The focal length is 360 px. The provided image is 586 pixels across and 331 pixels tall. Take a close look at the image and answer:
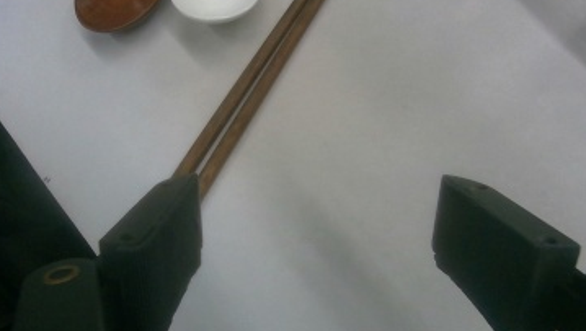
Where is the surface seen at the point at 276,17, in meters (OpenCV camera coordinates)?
(-0.008, -0.076, 0.182)

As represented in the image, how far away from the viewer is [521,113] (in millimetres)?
175

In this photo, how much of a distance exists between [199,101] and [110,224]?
2.77 inches

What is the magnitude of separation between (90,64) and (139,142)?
0.160ft

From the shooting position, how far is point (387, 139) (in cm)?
17.1

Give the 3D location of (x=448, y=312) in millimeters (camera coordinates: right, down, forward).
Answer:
(68, 65, 156)

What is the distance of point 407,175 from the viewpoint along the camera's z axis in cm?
16.7

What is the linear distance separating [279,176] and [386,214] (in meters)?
0.05

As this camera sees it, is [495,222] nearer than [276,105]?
Yes

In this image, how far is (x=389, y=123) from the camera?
0.17m

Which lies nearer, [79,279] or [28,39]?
[79,279]

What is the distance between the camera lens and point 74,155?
16.5 centimetres

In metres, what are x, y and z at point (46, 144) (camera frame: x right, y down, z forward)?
(-0.118, -0.010, 0.166)

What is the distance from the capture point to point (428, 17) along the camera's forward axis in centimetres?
18.4

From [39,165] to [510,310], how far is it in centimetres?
19.0

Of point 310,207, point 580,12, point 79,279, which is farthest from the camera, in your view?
point 580,12

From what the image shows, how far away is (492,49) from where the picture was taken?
0.594 feet

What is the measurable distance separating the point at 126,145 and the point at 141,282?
118 millimetres

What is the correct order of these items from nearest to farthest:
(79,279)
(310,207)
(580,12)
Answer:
(79,279)
(310,207)
(580,12)

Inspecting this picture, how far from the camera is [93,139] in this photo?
0.17m

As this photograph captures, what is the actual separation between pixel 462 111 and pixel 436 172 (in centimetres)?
3.3

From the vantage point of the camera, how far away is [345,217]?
163mm
